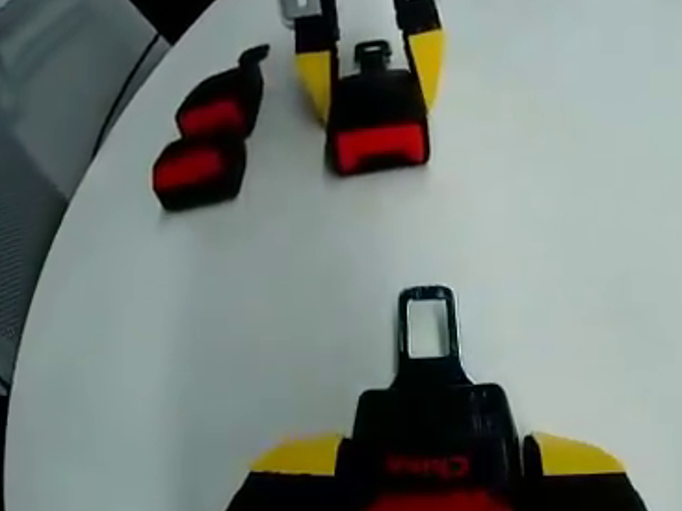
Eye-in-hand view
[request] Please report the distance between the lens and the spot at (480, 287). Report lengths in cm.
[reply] It's 15.5 cm away.
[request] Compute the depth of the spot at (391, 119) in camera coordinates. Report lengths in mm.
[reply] I'd estimate 185 mm.
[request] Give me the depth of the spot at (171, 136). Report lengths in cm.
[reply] Looks like 28.6 cm.
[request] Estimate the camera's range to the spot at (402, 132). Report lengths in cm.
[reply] Roughly 18.5 cm from the viewpoint.
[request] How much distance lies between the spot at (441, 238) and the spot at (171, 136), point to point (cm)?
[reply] Straight line: 23.2 cm.
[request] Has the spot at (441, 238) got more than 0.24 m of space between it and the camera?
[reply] no
